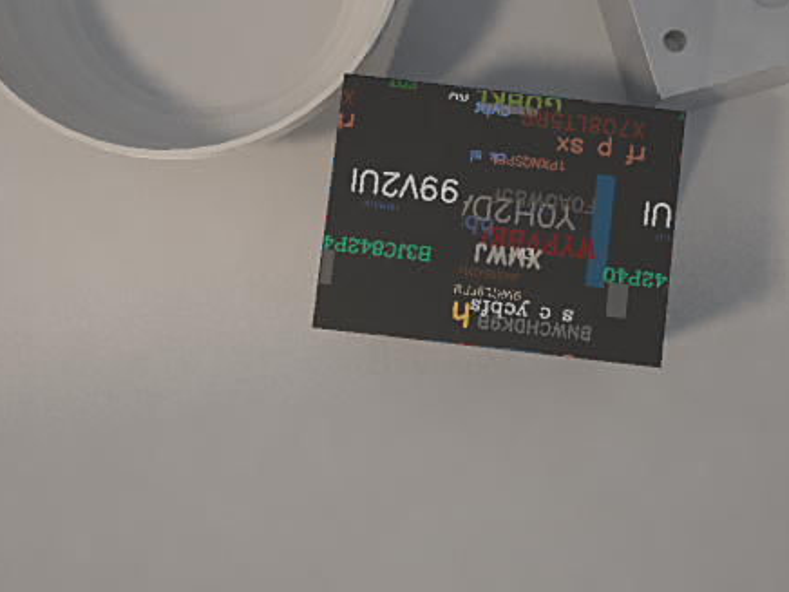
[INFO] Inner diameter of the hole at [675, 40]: 0.9 cm
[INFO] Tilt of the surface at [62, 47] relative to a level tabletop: 39 deg
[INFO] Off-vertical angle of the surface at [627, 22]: 1 deg
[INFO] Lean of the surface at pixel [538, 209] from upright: 90 deg
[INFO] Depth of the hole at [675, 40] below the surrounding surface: 0.9 cm
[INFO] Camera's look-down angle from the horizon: 84 deg
